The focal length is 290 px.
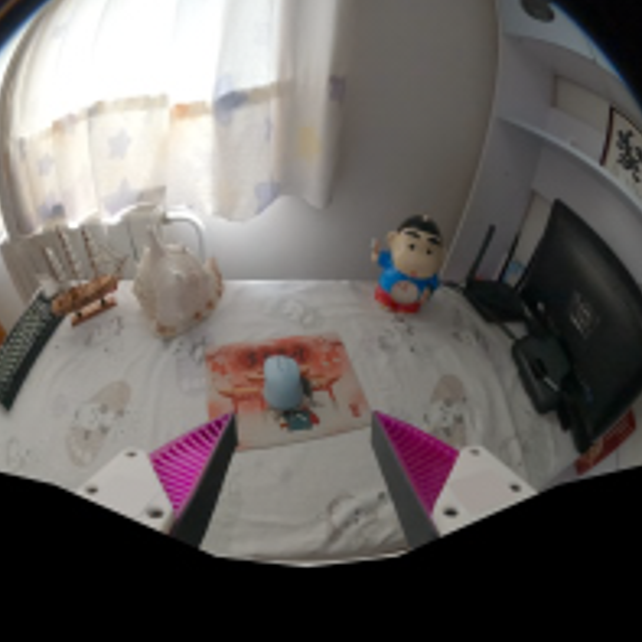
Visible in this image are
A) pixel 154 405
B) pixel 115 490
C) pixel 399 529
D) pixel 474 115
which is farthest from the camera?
pixel 474 115

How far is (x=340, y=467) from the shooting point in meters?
0.389

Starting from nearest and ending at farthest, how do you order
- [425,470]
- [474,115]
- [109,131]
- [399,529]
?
[425,470], [399,529], [109,131], [474,115]

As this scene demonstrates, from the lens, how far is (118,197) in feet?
1.894

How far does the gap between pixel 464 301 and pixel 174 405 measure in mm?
728

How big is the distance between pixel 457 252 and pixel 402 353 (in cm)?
54.4

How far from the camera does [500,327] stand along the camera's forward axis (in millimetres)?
660

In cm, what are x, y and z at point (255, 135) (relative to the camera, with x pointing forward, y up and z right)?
(50.7, 39.8, -13.6)

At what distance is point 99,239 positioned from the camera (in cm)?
62.2

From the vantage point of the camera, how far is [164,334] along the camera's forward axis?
1.610 feet

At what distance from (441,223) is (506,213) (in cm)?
26.5

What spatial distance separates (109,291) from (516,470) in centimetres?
92.1

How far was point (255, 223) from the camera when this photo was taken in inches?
31.79

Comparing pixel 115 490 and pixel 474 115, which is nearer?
pixel 115 490

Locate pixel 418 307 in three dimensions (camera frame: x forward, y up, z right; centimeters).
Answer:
(64.2, 2.9, 22.9)

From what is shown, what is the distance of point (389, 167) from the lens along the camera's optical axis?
0.719 metres

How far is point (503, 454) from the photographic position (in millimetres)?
413

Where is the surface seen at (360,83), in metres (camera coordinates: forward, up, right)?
(0.534, 0.607, 0.111)

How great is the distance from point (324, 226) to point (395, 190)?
24.8 centimetres

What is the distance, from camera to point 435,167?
71.5 cm

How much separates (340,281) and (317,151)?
1.062ft

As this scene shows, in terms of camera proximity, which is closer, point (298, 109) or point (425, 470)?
point (425, 470)

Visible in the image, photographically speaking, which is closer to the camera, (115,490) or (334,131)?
(115,490)
